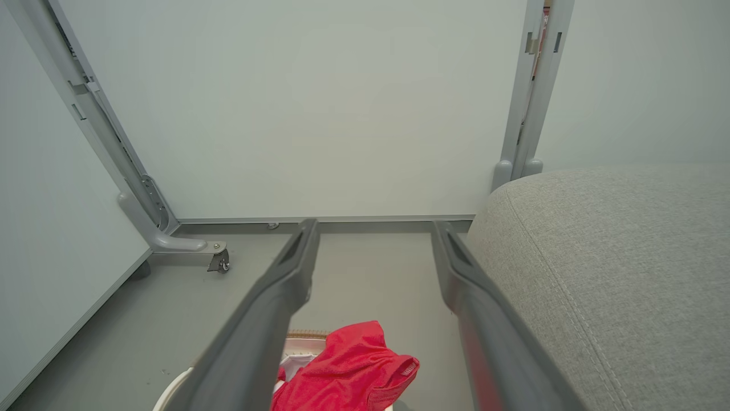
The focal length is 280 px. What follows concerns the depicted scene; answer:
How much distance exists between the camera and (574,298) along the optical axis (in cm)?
24.6

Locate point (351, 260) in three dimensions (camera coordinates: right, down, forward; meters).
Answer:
(-0.036, 0.096, 0.799)

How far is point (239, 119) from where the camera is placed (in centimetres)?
68.5

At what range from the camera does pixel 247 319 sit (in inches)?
2.74

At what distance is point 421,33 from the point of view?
54.2cm

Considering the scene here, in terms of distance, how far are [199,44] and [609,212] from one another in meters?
0.794

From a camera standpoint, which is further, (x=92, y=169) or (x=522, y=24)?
(x=92, y=169)

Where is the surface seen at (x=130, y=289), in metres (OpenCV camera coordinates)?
(-0.683, 0.182, 0.794)

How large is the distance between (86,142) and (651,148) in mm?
1305

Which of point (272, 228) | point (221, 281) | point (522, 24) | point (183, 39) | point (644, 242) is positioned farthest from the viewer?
point (272, 228)

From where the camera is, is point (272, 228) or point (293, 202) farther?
point (272, 228)

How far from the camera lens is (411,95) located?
2.004ft

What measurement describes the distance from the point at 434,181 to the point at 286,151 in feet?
1.285

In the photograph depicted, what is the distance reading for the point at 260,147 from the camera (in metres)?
0.723

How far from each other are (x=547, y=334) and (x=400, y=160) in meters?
0.532

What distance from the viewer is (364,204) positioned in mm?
791

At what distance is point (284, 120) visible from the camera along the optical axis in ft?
2.218

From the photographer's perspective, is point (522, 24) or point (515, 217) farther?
point (522, 24)

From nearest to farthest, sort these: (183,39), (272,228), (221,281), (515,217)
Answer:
(515,217)
(183,39)
(221,281)
(272,228)

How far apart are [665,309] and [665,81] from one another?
0.620 meters

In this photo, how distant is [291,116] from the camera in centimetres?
66.7

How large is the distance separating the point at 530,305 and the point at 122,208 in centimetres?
90.9

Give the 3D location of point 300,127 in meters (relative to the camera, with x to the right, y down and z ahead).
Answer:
(-0.155, -0.244, 0.680)
